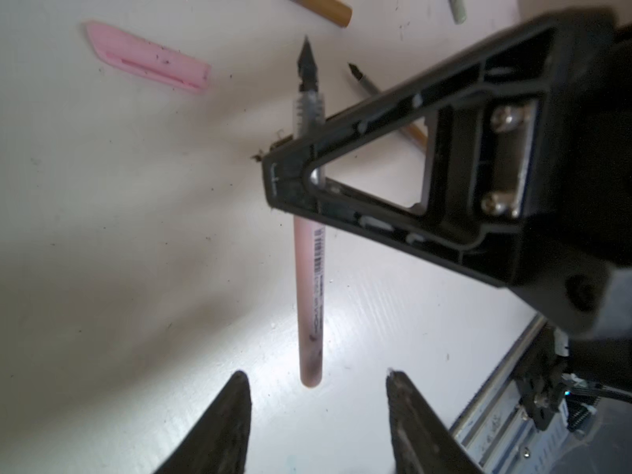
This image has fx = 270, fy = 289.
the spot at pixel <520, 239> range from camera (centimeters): 7.0
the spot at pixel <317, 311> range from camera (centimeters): 10.3
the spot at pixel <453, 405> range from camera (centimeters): 23.2
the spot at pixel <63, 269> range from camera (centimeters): 12.8
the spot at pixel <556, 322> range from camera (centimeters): 6.5
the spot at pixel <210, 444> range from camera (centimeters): 6.3
